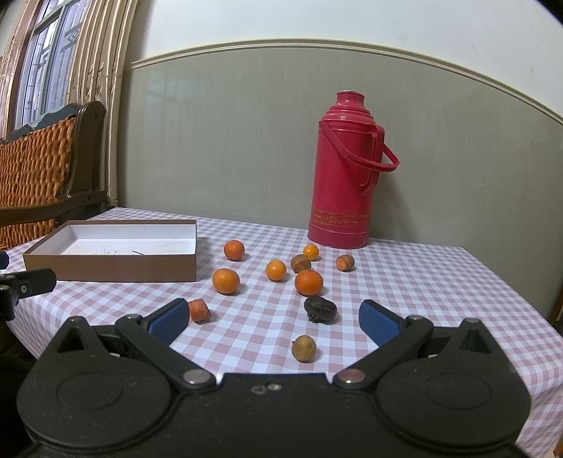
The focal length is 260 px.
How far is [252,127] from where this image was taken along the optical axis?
2.334 ft

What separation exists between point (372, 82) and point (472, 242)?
57.0cm

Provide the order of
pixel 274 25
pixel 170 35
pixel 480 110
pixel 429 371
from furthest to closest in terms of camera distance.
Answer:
pixel 170 35
pixel 274 25
pixel 480 110
pixel 429 371

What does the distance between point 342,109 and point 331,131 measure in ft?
0.231

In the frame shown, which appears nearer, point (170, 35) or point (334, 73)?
point (334, 73)

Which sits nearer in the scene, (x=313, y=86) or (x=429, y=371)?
(x=429, y=371)

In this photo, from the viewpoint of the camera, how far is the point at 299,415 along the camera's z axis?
0.044 meters

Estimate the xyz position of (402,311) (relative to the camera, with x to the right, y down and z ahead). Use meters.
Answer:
(0.186, 0.108, 0.340)

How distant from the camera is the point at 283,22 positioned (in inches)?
24.10

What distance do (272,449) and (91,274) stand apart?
1.388ft

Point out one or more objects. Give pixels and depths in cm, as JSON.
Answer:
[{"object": "checked table", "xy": [404, 282], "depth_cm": 43.7}]

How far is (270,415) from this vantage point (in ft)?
0.146

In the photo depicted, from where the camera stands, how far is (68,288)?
12.22 inches

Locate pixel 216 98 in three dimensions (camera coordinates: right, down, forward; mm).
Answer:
(-178, -425, 708)

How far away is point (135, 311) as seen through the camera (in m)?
0.297

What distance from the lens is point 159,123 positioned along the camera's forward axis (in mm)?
767

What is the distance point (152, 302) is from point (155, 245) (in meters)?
0.223

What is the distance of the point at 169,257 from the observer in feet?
1.219
